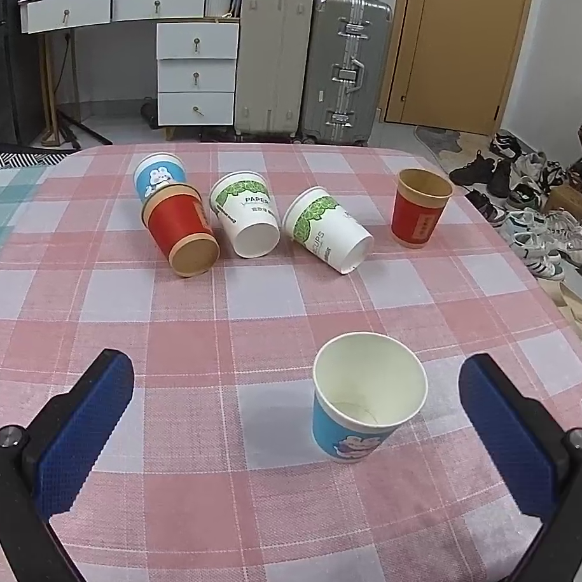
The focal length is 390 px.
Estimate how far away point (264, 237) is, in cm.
42.5
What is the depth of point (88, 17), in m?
1.254
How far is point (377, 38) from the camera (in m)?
1.529
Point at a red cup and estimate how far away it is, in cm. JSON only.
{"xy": [176, 221], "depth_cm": 38.8}
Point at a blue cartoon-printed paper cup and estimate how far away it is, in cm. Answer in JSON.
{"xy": [158, 169], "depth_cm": 45.6}
